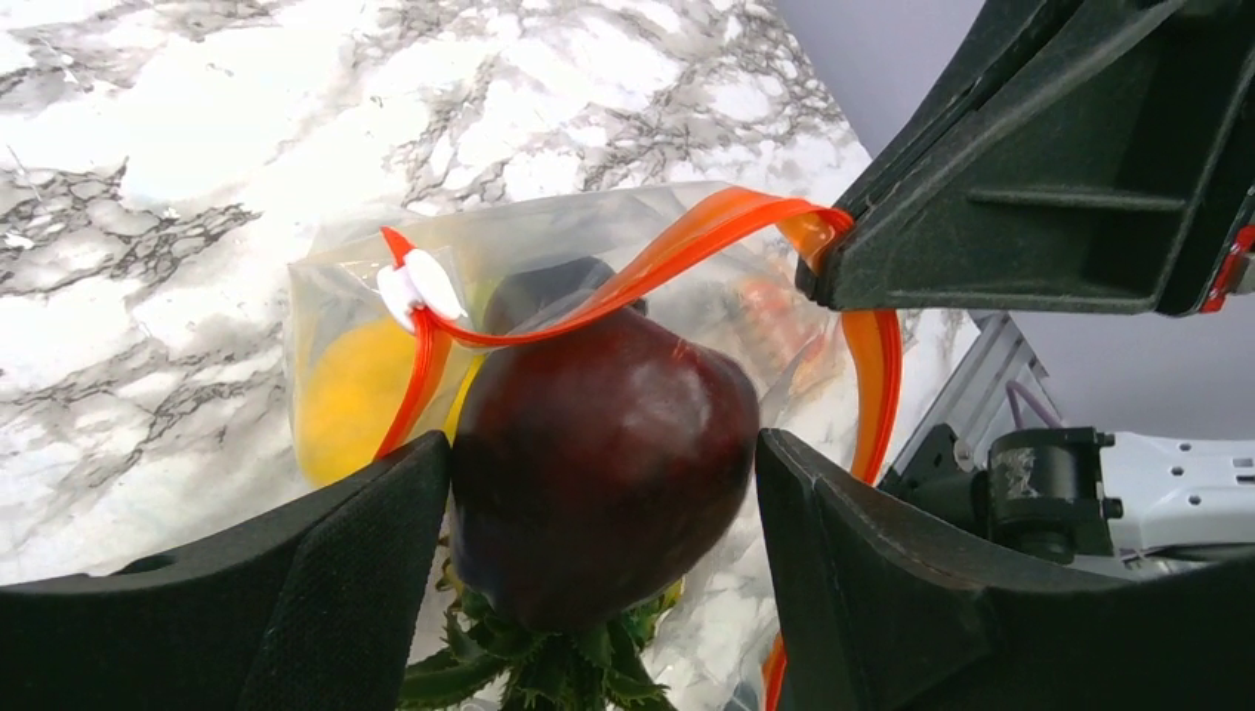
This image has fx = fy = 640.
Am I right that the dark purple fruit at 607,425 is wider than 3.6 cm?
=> yep
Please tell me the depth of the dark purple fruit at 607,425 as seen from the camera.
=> 12.7 cm
